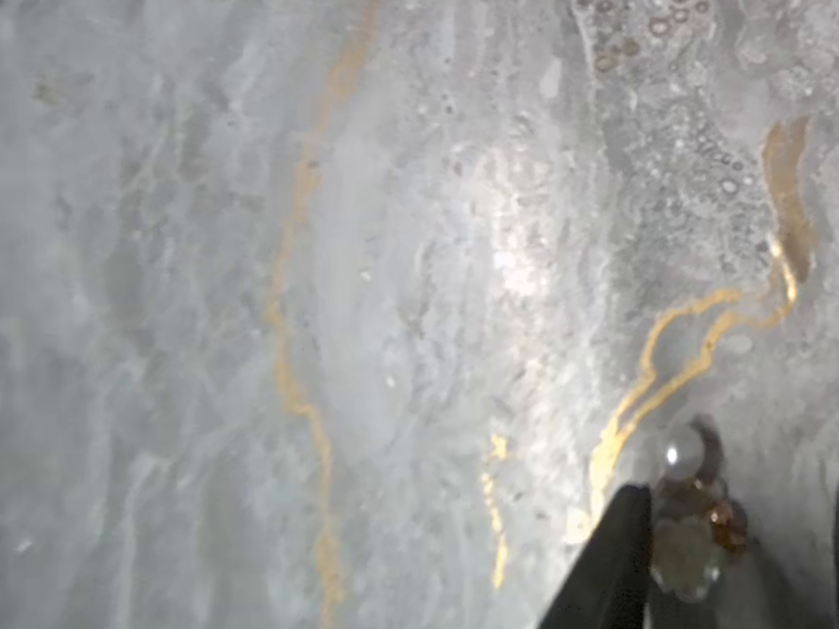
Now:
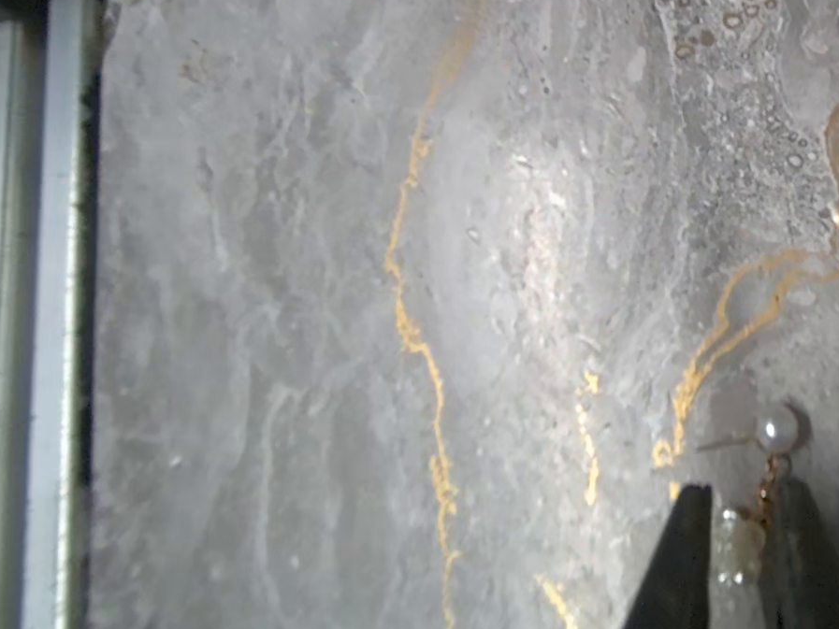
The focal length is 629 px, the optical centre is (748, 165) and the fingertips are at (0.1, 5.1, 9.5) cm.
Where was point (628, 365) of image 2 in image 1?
[540, 426]
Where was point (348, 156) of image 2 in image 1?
[224, 188]
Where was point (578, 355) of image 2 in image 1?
[484, 414]
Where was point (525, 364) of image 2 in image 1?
[423, 425]
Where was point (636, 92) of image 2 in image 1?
[550, 109]
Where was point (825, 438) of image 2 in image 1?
[764, 506]
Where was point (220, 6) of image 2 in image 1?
[80, 17]
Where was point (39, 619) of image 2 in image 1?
out of view
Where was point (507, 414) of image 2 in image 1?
[403, 484]
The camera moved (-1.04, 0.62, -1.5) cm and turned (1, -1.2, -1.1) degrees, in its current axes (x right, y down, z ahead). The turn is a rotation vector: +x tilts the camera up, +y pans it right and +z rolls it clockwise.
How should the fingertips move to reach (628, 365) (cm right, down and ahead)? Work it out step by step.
In image 1: (540, 426)
Lens distortion: small
Without the rotation = (540, 426) rotated by (-1, 1.2, 1.1) degrees = (548, 433)
Shift in x = 548 - 628 = -80 px
Pixels from centre = 548 - 748 = -200 px
Depth = (focal length · move right - pixels from centre · move ahead) / shift = (629 · (-1.04) - (-200) · (-1.5)) / (-80) = (-654.16 - 300) / (-80) = -954.16 / (-80) = 11.9 cm
Right of the camera ≈ -2.3 cm
Down from the camera ≈ 3.5 cm
From the fingertips = (right, down, depth) - fingertips = (-2.3, 3.5, 11.9) - (0.1, 5.1, 9.5) = (-2.4, -1.6, 2.4) cm
Between the fingers? no
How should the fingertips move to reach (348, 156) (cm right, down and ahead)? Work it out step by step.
In image 1: (224, 188)
Lens distortion: small
Without the rotation = (224, 188) rotated by (-1, 1.2, 1.1) degrees = (245, 189)
Shift in x = 245 - 348 = -103 px
Pixels from centre = 245 - 748 = -503 px
Depth = (focal length · move right - pixels from centre · move ahead) / shift = (629 · (-1.04) - (-503) · (-1.5)) / (-103) = (-654.16 - 754.5) / (-103) = -1408.66 / (-103) = 13.7 cm
Right of the camera = (x - centre x) · depth / focal length = (348 - 748) · 13.7 / 629 = -8.7 cm
Down from the camera = (y - centre y) · depth / focal length = (156 - 165) · 13.7 / 629 = -0.2 cm
From the fingertips = (right, down, depth) - fingertips = (-8.7, -0.2, 13.7) - (0.1, 5.1, 9.5) = (-8.8, -5.3, 4.2) cm
Between the fingers? no
